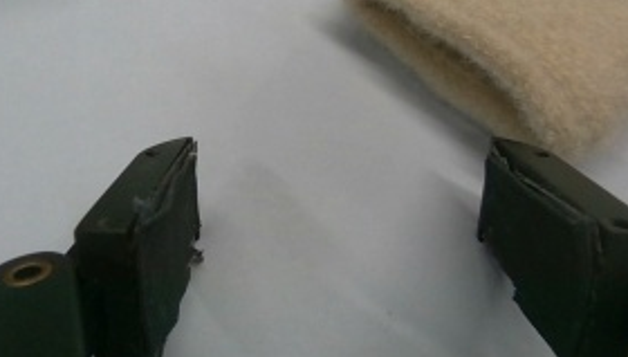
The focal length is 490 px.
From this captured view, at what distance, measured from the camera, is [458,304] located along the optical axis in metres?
0.105

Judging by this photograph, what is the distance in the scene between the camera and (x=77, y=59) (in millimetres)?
130

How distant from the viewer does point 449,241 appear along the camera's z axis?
4.36 inches

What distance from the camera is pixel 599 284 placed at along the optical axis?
0.065 m

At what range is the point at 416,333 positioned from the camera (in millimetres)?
102

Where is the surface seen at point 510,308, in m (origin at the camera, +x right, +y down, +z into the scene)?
(0.041, 0.027, 0.105)

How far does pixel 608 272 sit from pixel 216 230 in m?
0.075

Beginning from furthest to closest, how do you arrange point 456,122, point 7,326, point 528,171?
1. point 456,122
2. point 528,171
3. point 7,326

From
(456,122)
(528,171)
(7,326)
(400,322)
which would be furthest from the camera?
(456,122)

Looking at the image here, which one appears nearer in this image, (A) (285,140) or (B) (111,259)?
(B) (111,259)

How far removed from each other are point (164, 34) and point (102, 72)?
0.067ft

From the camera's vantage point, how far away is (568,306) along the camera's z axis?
70 mm

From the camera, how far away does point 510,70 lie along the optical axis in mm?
101

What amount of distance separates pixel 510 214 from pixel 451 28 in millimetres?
45

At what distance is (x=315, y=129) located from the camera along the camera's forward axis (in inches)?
4.82

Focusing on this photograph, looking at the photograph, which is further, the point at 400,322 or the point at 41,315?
the point at 400,322

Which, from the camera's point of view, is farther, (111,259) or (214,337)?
(214,337)

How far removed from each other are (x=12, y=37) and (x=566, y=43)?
0.143 m

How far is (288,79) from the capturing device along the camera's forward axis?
129mm

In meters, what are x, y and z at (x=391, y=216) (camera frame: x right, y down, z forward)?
(0.018, 0.009, 0.113)

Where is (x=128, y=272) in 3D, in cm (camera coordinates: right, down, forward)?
(-2.4, 1.2, 6.3)
